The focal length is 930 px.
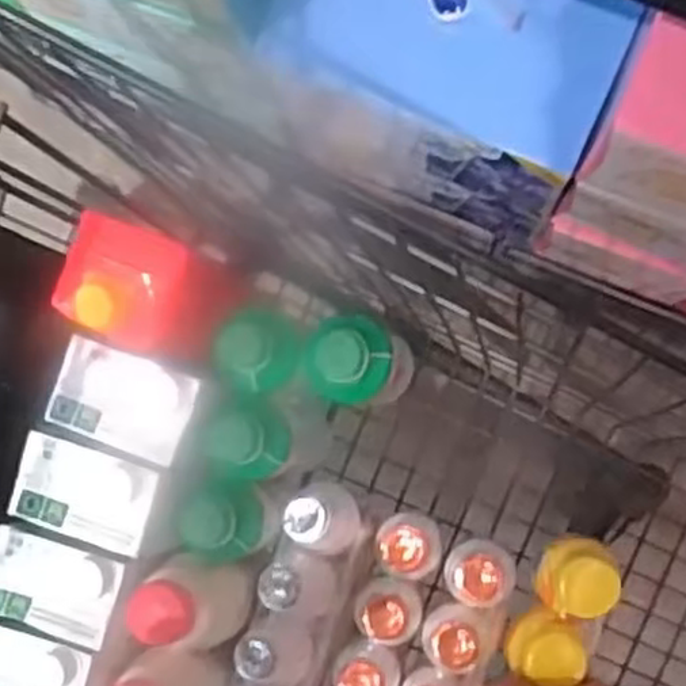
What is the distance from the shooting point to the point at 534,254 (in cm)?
101.8

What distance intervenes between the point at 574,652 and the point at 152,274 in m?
0.381

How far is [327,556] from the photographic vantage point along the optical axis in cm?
64.7

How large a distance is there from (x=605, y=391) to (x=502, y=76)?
0.508 metres

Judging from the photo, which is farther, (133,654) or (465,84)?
(465,84)

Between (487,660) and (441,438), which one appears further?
(441,438)

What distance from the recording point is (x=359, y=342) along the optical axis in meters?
0.578

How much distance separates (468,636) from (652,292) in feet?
1.628

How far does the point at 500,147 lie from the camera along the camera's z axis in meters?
0.747

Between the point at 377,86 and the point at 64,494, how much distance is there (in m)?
0.394

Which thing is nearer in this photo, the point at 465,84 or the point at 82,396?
the point at 82,396

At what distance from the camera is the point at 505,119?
0.745 m

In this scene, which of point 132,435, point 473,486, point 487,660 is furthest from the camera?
point 473,486

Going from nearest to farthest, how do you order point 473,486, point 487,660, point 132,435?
point 132,435 → point 487,660 → point 473,486

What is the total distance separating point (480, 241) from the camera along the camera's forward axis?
3.425 ft

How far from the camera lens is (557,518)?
2.374 feet

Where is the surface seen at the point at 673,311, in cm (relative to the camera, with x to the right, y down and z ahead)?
(34.9, -2.9, 101.1)

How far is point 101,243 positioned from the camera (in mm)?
550

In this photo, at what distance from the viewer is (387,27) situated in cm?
75.5

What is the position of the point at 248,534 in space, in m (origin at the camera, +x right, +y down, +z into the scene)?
(-0.063, 0.129, 0.608)

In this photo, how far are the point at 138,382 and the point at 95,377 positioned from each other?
31 millimetres

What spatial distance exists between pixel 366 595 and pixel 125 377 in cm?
24.2

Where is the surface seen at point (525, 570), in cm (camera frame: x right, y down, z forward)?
(14.3, 17.9, 71.5)
